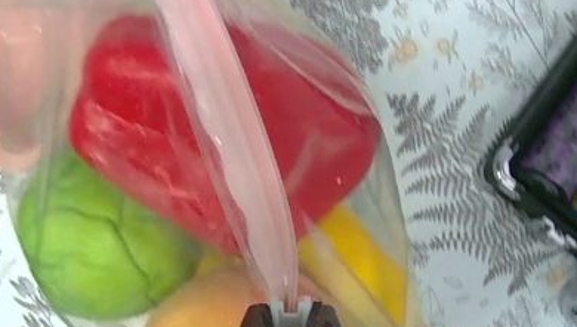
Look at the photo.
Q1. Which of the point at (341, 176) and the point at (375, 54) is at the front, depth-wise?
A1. the point at (341, 176)

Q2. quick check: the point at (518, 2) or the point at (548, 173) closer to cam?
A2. the point at (548, 173)

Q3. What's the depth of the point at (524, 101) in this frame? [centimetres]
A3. 44.0 cm

